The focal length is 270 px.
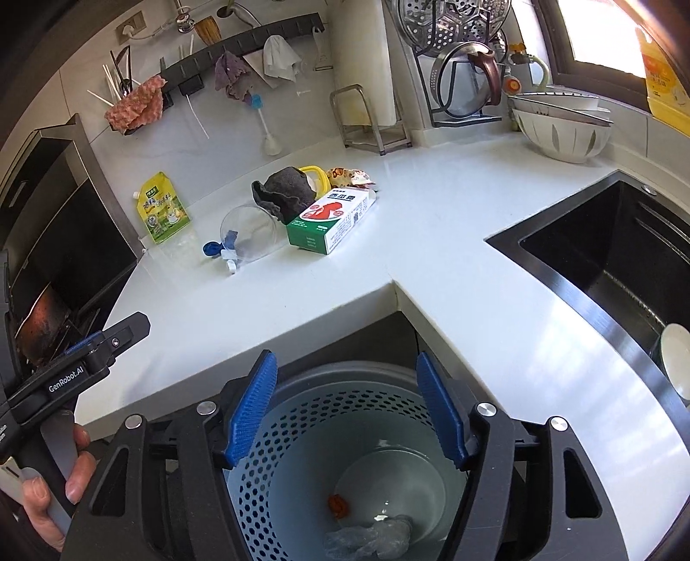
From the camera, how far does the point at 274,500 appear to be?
0.822 feet

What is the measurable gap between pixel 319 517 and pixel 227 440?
15.24 inches

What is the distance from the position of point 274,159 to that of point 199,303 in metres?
0.517

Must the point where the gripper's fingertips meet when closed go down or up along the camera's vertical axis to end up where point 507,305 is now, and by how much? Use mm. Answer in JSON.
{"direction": "up", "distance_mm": 29}

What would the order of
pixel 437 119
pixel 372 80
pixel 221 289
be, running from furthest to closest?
pixel 437 119, pixel 372 80, pixel 221 289

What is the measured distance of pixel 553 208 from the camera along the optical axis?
22.5 centimetres

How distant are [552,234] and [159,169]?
2.744ft

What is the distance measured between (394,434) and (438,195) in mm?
320

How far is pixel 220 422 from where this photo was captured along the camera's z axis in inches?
2.86

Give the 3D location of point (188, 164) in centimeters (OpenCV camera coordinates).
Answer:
(-42.5, -34.8, 55.7)

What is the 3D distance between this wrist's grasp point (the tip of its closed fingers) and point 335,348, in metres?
0.118

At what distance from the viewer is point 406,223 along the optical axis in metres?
0.276

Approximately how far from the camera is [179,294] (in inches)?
12.74

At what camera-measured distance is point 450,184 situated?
32.5cm

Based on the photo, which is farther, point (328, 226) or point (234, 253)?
point (234, 253)

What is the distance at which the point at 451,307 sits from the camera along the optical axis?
17.9cm

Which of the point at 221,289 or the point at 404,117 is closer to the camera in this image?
the point at 221,289

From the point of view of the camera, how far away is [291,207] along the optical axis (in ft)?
1.002

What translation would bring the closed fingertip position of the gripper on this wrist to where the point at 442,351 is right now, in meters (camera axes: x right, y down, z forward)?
(0.066, 0.004, 0.045)

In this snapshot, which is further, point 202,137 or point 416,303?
point 202,137

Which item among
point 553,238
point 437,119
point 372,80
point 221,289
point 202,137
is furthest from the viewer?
point 202,137

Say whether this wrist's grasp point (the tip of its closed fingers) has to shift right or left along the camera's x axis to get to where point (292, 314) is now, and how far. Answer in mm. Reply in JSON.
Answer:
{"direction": "left", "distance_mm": 47}

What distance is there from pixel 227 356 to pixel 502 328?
0.214 m

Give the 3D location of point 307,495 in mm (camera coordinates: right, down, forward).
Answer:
(-59, 303, 314)

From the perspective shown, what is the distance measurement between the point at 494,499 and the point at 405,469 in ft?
1.257

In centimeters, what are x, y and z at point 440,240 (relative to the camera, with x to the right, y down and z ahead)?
(8.9, -5.1, 23.8)

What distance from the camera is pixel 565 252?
0.199 m
